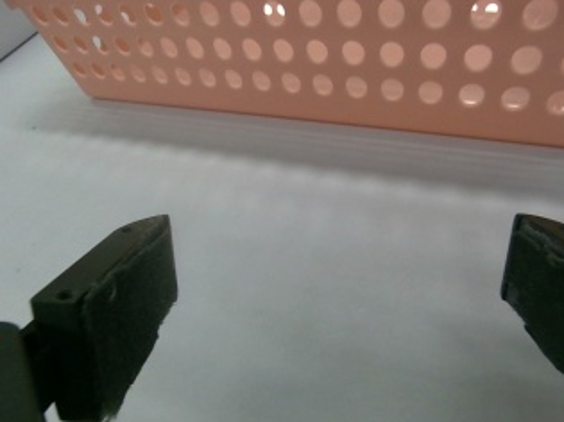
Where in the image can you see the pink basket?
(332, 59)

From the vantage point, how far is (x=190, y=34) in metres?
0.17

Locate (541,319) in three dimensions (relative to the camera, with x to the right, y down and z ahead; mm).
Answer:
(54, 22, 76)

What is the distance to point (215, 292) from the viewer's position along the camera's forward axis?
0.14m

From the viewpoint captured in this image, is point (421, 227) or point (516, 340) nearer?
point (516, 340)

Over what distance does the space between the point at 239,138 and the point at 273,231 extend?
0.06 metres

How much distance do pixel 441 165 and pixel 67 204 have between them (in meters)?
0.17

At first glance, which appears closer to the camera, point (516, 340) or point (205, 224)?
point (516, 340)

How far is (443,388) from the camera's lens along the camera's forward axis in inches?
3.99

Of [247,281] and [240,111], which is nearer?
[247,281]

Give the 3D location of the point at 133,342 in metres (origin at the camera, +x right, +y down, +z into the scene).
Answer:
(-0.028, 0.025, 0.077)

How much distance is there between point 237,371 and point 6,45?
34.3 centimetres

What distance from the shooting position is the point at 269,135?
0.19 meters

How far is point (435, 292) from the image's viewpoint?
119 millimetres

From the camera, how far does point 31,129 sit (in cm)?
24.2

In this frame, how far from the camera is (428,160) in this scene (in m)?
0.16

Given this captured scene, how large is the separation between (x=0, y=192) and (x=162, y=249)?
16.5cm

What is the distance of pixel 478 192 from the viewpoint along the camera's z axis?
14.0cm
